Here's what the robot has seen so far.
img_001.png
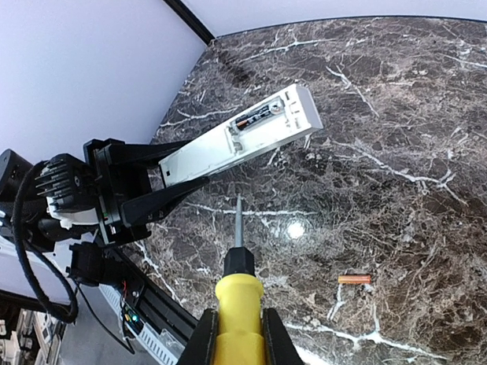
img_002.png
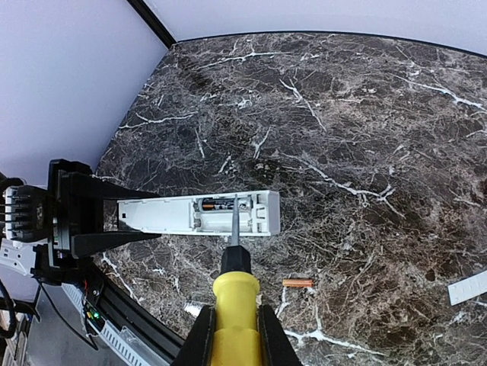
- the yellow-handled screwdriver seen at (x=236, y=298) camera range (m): 0.087
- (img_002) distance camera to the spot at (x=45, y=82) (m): 0.526
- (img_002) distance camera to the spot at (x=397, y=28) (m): 0.439
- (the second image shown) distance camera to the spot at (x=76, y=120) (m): 0.630
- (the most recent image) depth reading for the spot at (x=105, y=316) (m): 0.466
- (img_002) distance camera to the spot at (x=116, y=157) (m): 0.651
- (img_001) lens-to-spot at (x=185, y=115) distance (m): 0.690
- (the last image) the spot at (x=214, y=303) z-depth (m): 0.391
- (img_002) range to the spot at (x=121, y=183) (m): 0.602
